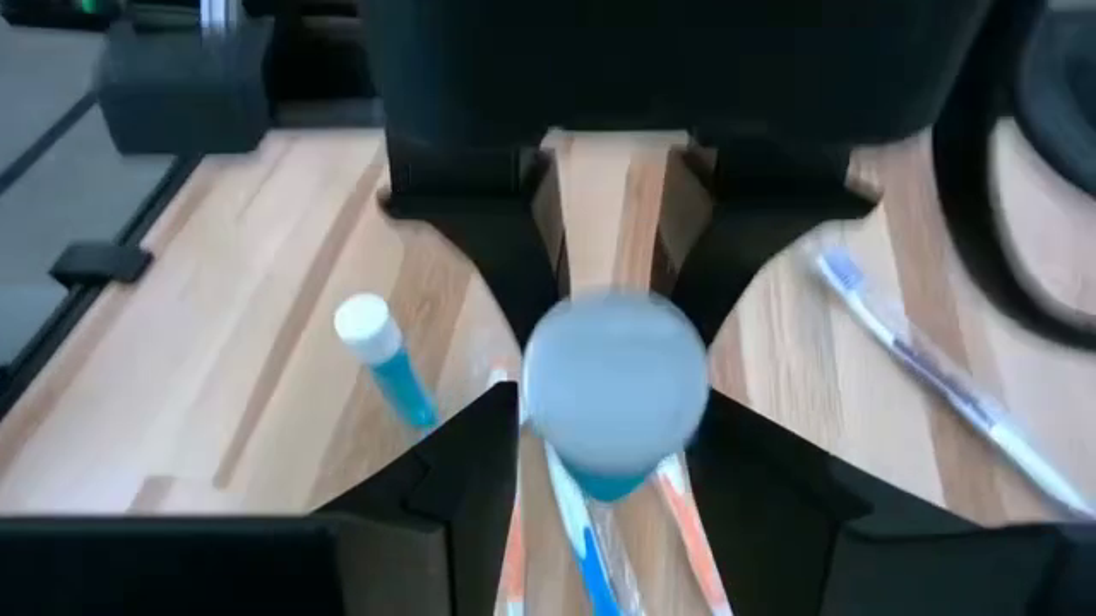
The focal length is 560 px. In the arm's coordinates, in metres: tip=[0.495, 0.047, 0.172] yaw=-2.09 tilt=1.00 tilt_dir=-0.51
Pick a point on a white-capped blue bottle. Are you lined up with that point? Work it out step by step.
White-capped blue bottle: pixel (367, 327)
Where the gripper would land if lowered straight down: (582, 583)
Gap right in the picture: about -0.087 m
Gap up in the picture: about 0.079 m
Picture right, in the arm's axes = (cos(yaw), sin(yaw)) = (cos(-2.09), sin(-2.09)) = (-0.496, -0.868)
Picture up, in the arm's axes = (-sin(yaw), cos(yaw)) = (0.868, -0.496)
Move = gap right * picture right + gap up * picture up = -0.087 * (-0.496, -0.868) + 0.079 * (0.868, -0.496) = (0.112, 0.036) m
New position = tip + move = (0.495, 0.047) + (0.112, 0.036) = (0.607, 0.083) m
Length of the move = sqrt(0.112^2 + 0.036^2) = 0.118 m
Lined up (within 0.02 m)? 0.118 >= 0.02, so no
